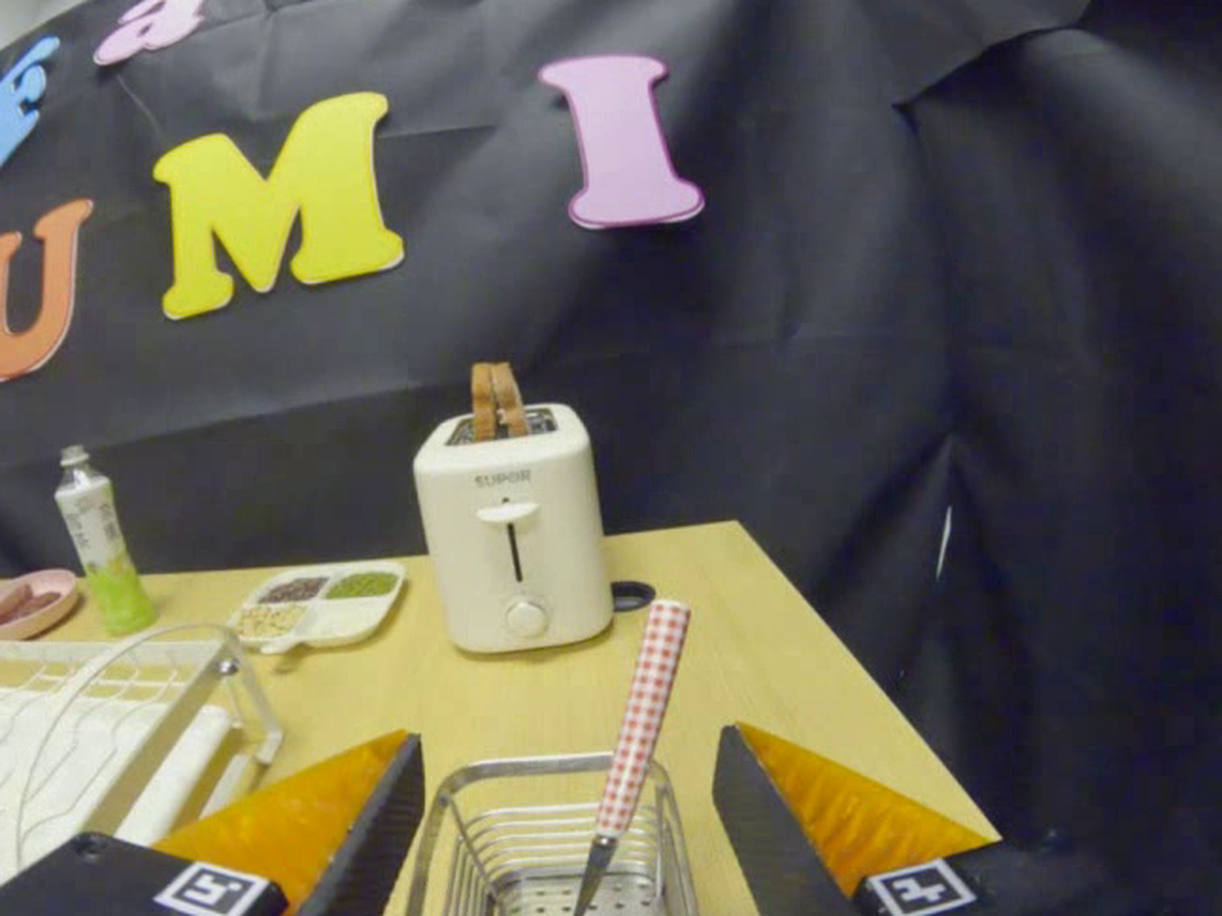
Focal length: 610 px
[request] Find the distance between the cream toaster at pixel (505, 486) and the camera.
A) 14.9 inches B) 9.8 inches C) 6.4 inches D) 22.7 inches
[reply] A) 14.9 inches
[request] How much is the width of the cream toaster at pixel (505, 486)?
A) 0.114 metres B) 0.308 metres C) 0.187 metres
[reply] A) 0.114 metres
